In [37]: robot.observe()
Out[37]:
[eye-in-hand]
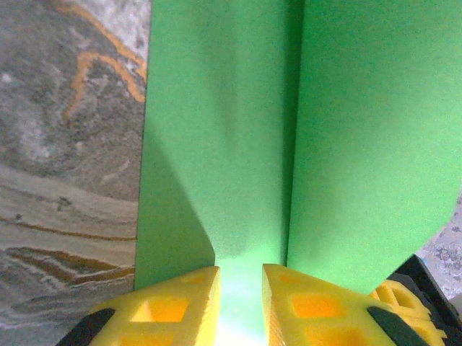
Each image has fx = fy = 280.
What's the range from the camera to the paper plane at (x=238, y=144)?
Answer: 71 millimetres
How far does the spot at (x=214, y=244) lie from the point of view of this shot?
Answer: 80 millimetres
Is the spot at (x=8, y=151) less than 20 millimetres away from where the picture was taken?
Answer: no
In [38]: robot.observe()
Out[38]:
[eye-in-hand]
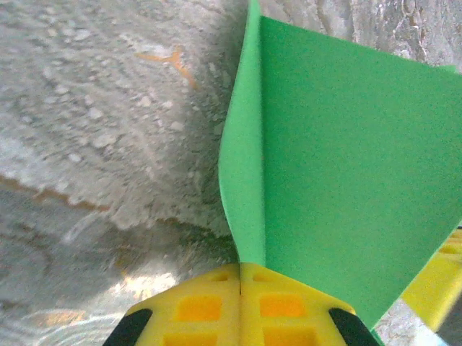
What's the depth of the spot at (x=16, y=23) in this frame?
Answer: 64 millimetres
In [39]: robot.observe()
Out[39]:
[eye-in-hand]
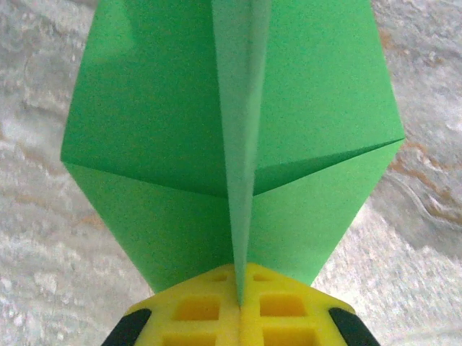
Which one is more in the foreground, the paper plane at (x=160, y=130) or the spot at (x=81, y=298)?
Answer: the paper plane at (x=160, y=130)
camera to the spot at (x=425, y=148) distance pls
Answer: 126 millimetres
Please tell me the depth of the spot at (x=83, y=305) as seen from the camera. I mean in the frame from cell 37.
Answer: 64 millimetres
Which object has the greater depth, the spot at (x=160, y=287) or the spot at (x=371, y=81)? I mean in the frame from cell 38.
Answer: the spot at (x=160, y=287)
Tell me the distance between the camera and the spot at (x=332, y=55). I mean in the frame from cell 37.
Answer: 66 millimetres
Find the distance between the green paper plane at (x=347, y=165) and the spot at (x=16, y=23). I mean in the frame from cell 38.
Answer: 91 millimetres
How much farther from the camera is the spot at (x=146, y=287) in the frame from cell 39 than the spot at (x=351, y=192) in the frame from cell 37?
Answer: 43 millimetres
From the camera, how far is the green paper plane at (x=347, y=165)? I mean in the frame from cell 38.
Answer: 83 millimetres
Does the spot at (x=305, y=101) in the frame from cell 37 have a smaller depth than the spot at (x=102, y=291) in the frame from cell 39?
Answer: yes
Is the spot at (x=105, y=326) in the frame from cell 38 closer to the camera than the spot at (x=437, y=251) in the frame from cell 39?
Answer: yes
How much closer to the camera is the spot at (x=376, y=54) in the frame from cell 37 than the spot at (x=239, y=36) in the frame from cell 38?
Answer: 35 millimetres
